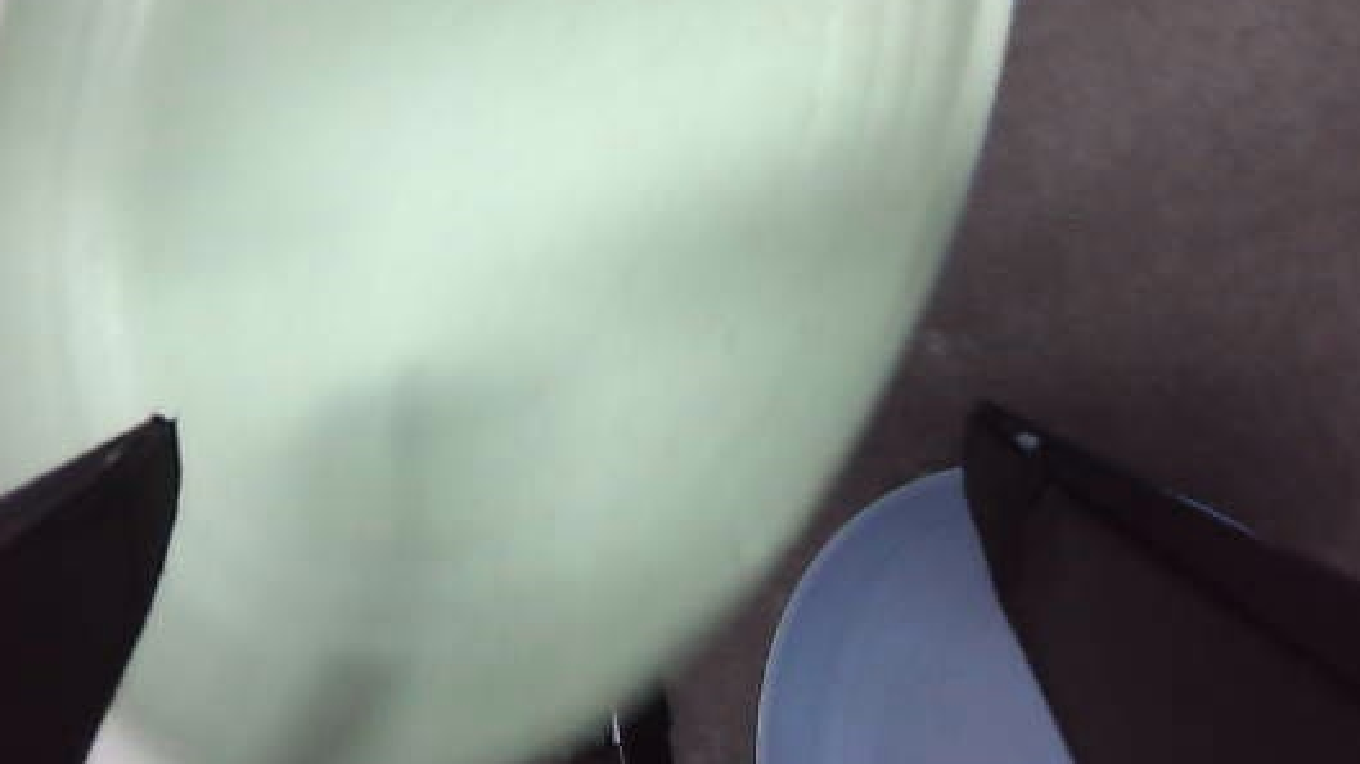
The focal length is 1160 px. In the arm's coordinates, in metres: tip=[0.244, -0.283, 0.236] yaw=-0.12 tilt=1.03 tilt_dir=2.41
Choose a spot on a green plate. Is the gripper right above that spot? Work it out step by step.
Green plate: pixel (494, 63)
Spot straight below the gripper: (793, 441)
Offset right in the image ≈ -0.070 m
Offset up in the image ≈ 0.068 m
Image right, in the arm's axes = (cos(yaw), sin(yaw)) = (cos(-0.12), sin(-0.12)) = (0.993, -0.120)
Image up, in the arm's axes = (-sin(yaw), cos(yaw)) = (0.120, 0.993)
Move = offset right × image right + offset up × image up = -0.070 × (0.993, -0.120) + 0.068 × (0.120, 0.993) = (-0.061, 0.076) m
Goal = tip + move = (0.244, -0.283) + (-0.061, 0.076) = (0.183, -0.207) m
Length of the move = √((-0.061)² + 0.076²) = 0.097 m
Lined up (within 0.02 m)? 0.097 ≥ 0.02, so no
